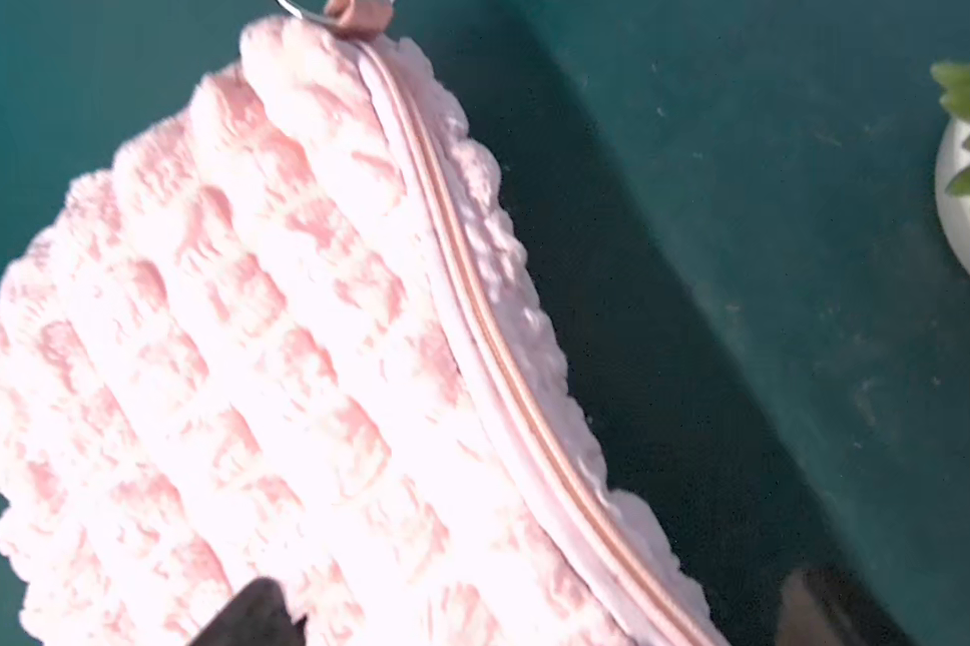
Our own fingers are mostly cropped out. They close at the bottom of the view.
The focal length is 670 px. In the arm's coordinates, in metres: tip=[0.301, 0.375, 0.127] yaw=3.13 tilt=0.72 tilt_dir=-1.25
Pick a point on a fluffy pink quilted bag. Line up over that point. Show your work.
Fluffy pink quilted bag: pixel (270, 366)
Where the gripper would land: (583, 557)
Offset right in the image ≈ -0.080 m
Offset up in the image ≈ 0.036 m
Image right, in the arm's axes = (cos(yaw), sin(yaw)) = (cos(3.13), sin(3.13)) = (-1.000, 0.012)
Image up, in the arm's axes = (-sin(yaw), cos(yaw)) = (-0.012, -1.000)
Move = offset right · image right + offset up · image up = -0.080 · (-1.000, 0.012) + 0.036 · (-0.012, -1.000) = (0.080, -0.037) m
Target = tip + move = (0.301, 0.375) + (0.080, -0.037) = (0.381, 0.338) m
Distance to move = √(0.080² + (-0.037)²) = 0.088 m
Lined up to begin with (within 0.02 m)? 0.088 ≥ 0.02, so no
